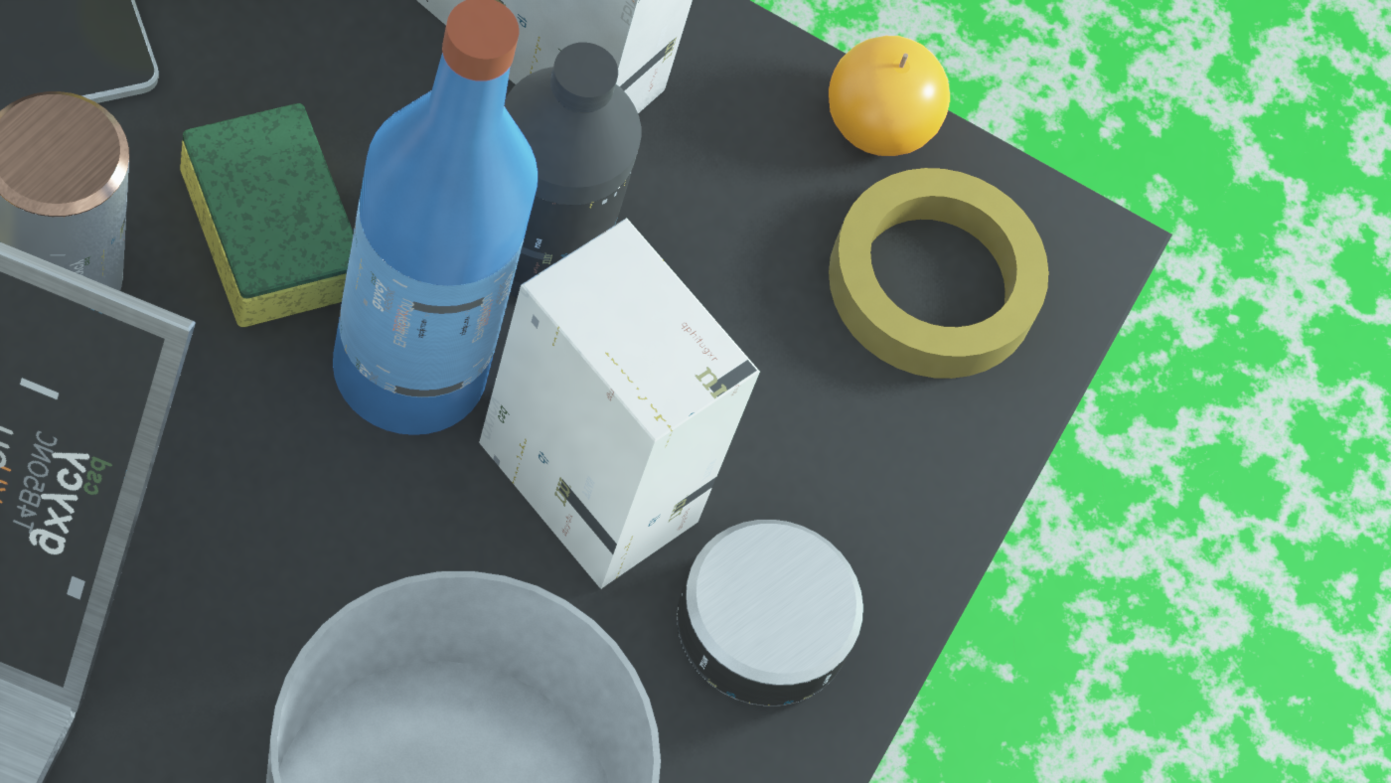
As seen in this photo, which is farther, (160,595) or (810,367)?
(810,367)

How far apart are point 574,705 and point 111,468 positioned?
0.821 feet

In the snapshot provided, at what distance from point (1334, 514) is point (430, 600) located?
1113 millimetres

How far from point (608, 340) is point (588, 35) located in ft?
0.728

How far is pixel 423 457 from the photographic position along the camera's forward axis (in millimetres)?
1638

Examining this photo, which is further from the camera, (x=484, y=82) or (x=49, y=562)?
(x=49, y=562)

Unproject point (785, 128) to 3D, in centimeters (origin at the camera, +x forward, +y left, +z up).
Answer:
(176.1, -4.7, 13.6)

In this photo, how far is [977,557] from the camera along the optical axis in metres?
1.665

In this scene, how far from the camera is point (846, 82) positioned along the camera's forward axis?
172.6 cm

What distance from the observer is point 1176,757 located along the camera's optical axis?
2.360m

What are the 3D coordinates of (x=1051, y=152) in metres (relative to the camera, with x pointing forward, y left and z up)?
(2.574, -0.270, 0.181)

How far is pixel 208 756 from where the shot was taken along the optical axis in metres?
1.550

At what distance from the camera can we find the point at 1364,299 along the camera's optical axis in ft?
8.406

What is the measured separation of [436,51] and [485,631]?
1.128ft

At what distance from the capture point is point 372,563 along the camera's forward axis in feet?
5.274

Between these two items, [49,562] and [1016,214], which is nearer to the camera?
[49,562]

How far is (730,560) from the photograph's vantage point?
1602mm
